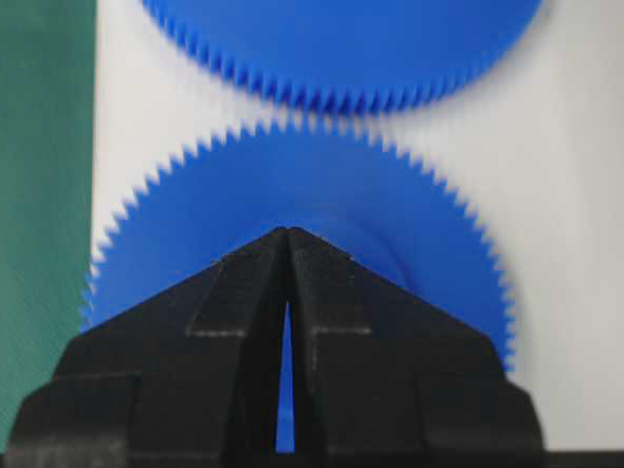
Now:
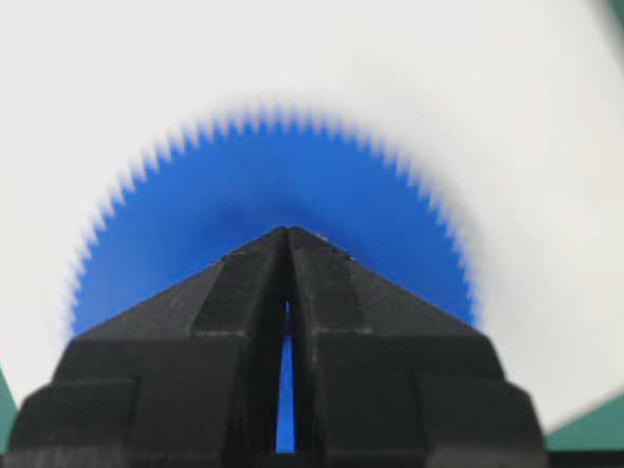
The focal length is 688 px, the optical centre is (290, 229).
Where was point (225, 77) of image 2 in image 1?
out of view
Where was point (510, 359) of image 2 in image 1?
out of view
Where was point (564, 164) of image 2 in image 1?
out of view
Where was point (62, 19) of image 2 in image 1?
out of view
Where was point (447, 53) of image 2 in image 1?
out of view
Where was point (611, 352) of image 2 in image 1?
out of view
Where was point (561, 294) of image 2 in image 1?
out of view
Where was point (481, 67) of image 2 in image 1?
out of view
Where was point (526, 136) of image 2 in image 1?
out of view
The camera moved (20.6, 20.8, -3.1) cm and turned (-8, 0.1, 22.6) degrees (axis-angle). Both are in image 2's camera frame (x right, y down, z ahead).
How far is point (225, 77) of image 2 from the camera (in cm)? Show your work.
Same point in image 1: out of view, so can't triangulate
Depth by eye ≈ 20.6 cm
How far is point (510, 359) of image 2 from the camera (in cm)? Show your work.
Same point in image 1: out of view, so can't triangulate
Depth by eye ≈ 19.9 cm
